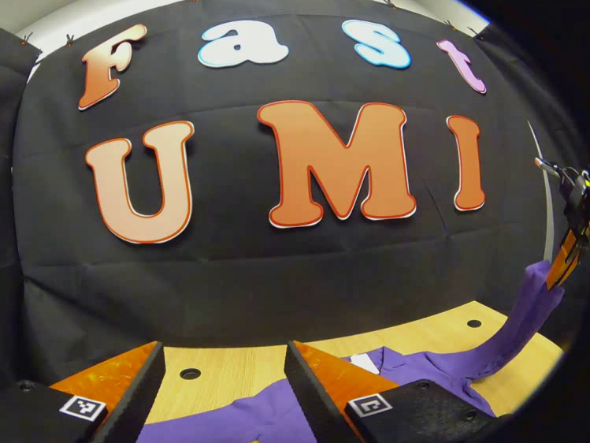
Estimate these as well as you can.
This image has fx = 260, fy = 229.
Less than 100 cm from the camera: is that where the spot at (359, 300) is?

Yes

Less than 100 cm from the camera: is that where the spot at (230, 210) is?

Yes

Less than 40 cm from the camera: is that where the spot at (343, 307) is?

No

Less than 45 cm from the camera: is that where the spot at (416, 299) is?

No

